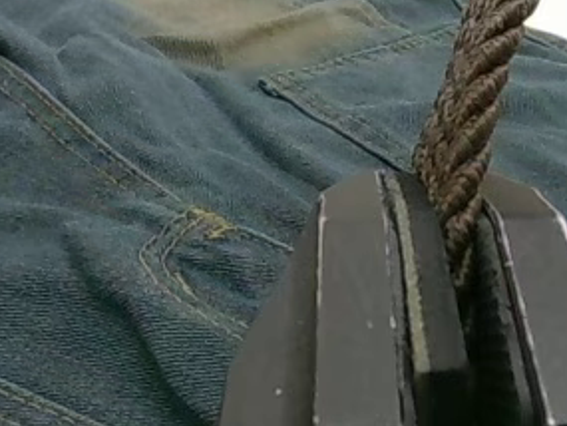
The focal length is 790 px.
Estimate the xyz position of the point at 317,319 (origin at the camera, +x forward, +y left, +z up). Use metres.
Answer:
(0.065, -0.003, -0.009)

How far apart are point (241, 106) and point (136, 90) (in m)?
0.041

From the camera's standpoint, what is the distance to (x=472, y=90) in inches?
3.01

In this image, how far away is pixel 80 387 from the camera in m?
0.192

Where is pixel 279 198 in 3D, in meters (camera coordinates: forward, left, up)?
(0.258, 0.001, 0.005)

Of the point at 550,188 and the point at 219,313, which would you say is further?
the point at 550,188

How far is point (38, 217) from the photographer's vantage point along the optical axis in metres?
0.245

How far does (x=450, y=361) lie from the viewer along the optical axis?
2.44 inches

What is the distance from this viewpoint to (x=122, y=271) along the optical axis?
0.213 metres

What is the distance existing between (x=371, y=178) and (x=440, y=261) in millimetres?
14

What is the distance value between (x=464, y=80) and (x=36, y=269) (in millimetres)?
171

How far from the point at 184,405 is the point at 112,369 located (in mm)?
24

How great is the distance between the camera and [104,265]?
0.707 feet

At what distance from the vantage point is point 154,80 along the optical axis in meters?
0.320

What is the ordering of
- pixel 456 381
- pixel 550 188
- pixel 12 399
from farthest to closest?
pixel 550 188 > pixel 12 399 > pixel 456 381

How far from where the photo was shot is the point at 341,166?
27.9 centimetres

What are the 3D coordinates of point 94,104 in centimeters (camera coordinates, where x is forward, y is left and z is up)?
(29.7, 6.9, 4.0)

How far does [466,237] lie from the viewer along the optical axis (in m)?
0.073

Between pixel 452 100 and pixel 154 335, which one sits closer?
pixel 452 100

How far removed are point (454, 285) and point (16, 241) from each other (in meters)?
0.189

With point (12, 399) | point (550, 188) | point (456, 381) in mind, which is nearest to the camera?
point (456, 381)

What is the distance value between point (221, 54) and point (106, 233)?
6.28 inches

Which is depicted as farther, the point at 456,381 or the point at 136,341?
the point at 136,341
